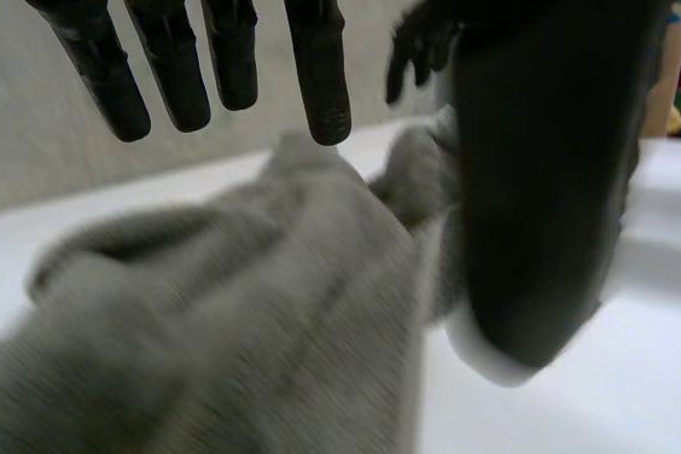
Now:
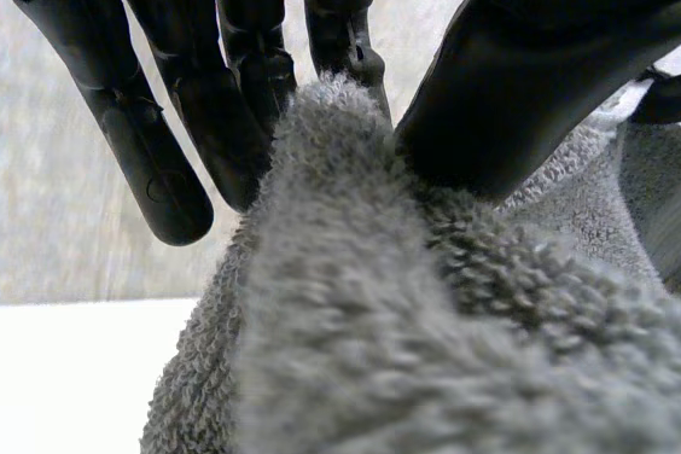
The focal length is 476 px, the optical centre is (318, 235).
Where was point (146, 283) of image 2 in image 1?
[135, 162]
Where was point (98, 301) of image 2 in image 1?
[95, 187]
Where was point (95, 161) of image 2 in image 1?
[42, 54]
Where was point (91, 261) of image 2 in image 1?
[74, 153]
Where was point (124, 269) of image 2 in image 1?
[109, 155]
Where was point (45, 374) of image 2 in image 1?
[52, 244]
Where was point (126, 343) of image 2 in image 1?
[121, 211]
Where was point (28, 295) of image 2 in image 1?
[30, 194]
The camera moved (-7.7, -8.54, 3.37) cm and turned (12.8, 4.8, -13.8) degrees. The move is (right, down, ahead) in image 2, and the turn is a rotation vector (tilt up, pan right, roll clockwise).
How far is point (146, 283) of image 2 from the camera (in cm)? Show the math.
Match in image 1: (135, 162)
Lens distortion: small
Without the rotation = (135, 162) rotated by (-12.8, -4.8, 13.8) degrees = (103, 220)
Parallax in y = 220 - 283 = -63 px
Pixels from centre = 220 - 235 = -15 px
Depth = (focal length * move down - pixels from centre * move ahead) / parallax = (476 * (-8.54) - (-15) * 3.37) / (-63) = (-4065.04 - (-50.55)) / (-63) = -4014.49 / (-63) = 63.7 cm
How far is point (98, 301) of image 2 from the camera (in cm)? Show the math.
Match in image 1: (95, 187)
Lens distortion: small
Without the rotation = (95, 187) rotated by (-12.8, -4.8, 13.8) degrees = (53, 234)
Parallax in y = 234 - 301 = -67 px
Pixels from centre = 234 - 235 = -1 px
Depth = (focal length * move down - pixels from centre * move ahead) / parallax = (476 * (-8.54) - (-1) * 3.37) / (-67) = (-4065.04 - (-3.37)) / (-67) = -4061.67 / (-67) = 60.6 cm
